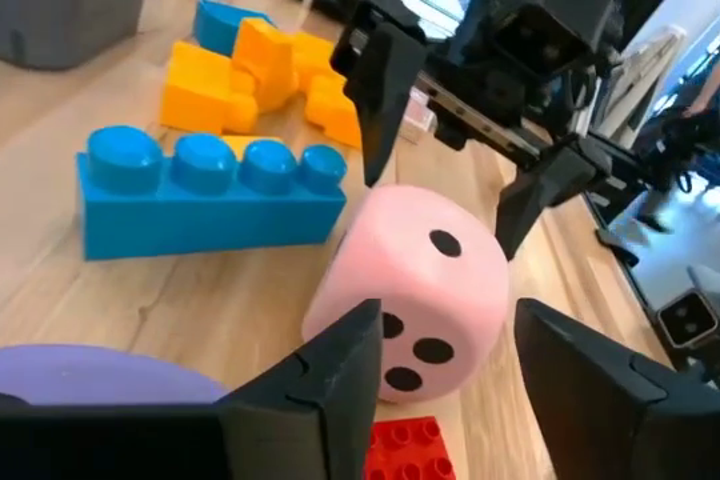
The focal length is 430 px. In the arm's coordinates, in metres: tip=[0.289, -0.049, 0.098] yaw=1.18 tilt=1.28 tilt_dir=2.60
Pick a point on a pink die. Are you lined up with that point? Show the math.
Pink die: at (414, 288)
Spot straight below the gripper: below the picture
Error right in the picture ≈ 0.006 m
Error up in the picture ≈ 0.047 m
Picture right, in the arm's axes = (cos(yaw), sin(yaw)) = (cos(1.18), sin(1.18)) = (0.381, 0.925)
Picture up, in the arm's axes = (-sin(yaw), cos(yaw)) = (-0.925, 0.381)
Move = error right · picture right + error up · picture up = 0.006 · (0.381, 0.925) + 0.047 · (-0.925, 0.381) = (-0.041, 0.023) m
Target = tip + move = (0.289, -0.049) + (-0.041, 0.023) = (0.248, -0.026) m
Length of the move = √((-0.041)² + 0.023²) = 0.047 m
Lined up (within 0.02 m)? 0.047 ≥ 0.02, so no
